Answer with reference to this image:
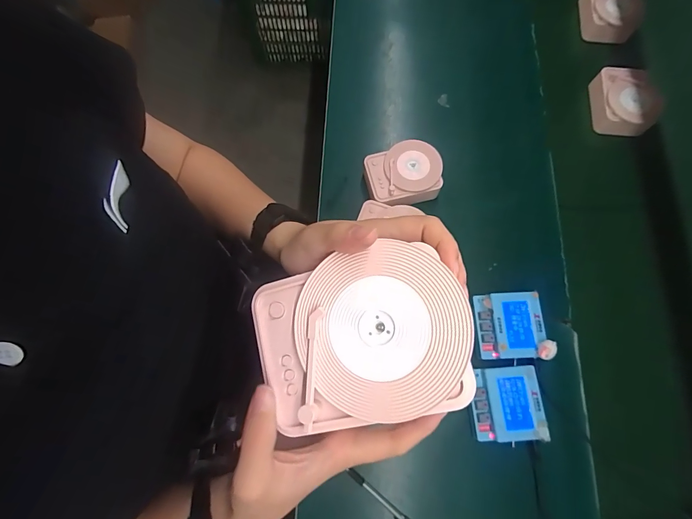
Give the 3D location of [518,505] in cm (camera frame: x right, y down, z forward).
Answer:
(25.2, 36.1, 51.4)

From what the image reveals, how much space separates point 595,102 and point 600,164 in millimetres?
123

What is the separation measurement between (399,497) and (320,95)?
1542 millimetres

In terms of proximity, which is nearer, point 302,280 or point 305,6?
point 302,280

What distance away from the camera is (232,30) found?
1.66 metres

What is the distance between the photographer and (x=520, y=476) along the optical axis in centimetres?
52.5

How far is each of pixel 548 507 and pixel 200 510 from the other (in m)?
0.51

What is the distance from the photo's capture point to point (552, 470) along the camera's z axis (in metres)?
0.52

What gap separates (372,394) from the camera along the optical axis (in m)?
0.20

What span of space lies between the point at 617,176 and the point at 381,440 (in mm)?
777

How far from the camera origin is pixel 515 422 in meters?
0.51

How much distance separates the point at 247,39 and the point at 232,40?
0.278 feet

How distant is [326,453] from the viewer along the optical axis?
0.707ft

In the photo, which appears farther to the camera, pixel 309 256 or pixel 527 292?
pixel 527 292

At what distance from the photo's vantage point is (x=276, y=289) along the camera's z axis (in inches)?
9.08

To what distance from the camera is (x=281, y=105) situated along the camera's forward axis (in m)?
1.63

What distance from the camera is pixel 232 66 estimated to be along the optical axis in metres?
1.69

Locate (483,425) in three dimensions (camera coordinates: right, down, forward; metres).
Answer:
(0.206, 0.248, 0.526)

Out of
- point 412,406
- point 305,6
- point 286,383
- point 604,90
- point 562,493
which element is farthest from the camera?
point 305,6

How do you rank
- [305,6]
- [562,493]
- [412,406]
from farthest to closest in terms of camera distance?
[305,6], [562,493], [412,406]

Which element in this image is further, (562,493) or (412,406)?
(562,493)

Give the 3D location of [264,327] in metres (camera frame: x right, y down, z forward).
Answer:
(-0.053, 0.044, 0.230)

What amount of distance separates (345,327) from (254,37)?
1.81 meters
